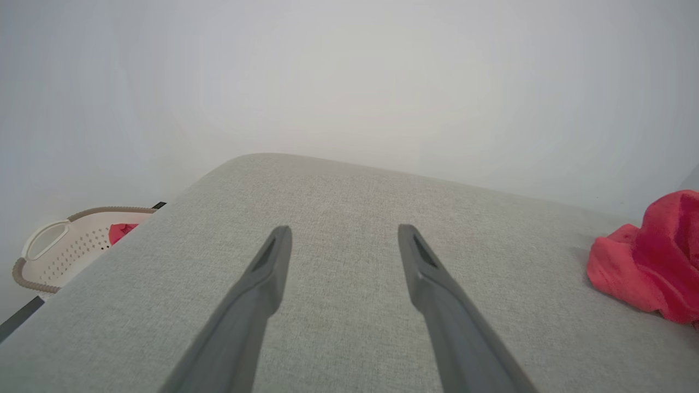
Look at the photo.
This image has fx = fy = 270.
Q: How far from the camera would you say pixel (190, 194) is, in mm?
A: 357 millimetres
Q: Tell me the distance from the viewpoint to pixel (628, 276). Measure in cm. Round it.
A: 24 centimetres
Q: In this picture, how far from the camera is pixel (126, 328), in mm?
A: 191 millimetres
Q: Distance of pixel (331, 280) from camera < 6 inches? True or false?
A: false
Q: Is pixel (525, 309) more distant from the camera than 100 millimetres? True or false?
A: true
